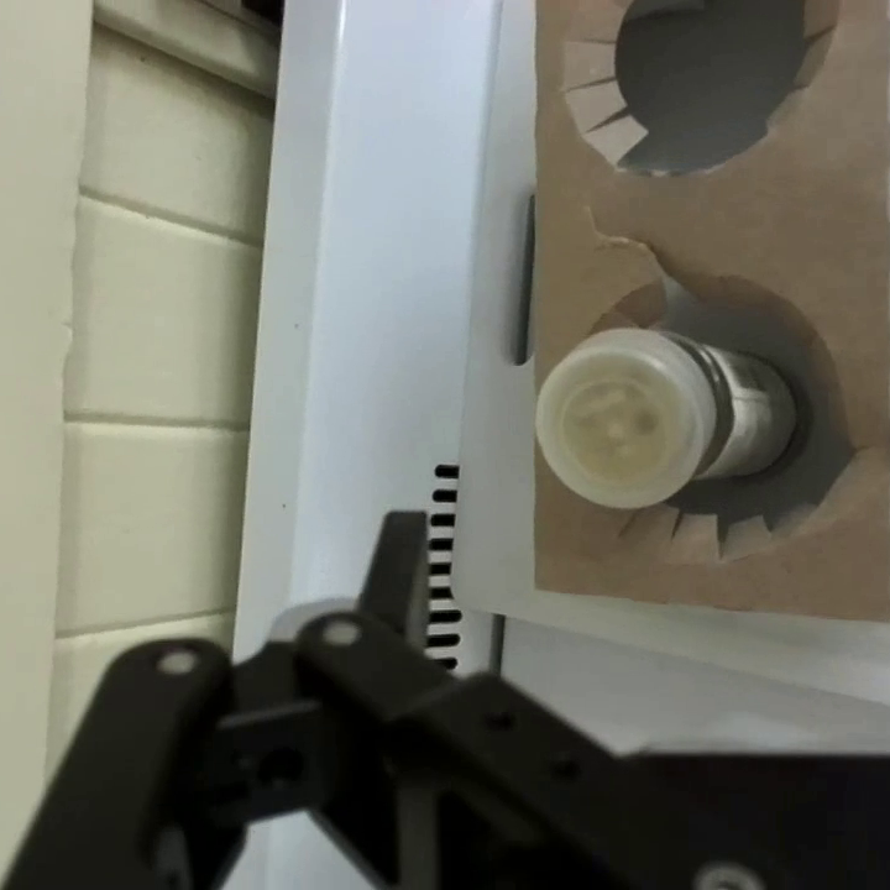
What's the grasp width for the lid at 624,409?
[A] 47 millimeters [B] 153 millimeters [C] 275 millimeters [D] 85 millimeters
[A] 47 millimeters
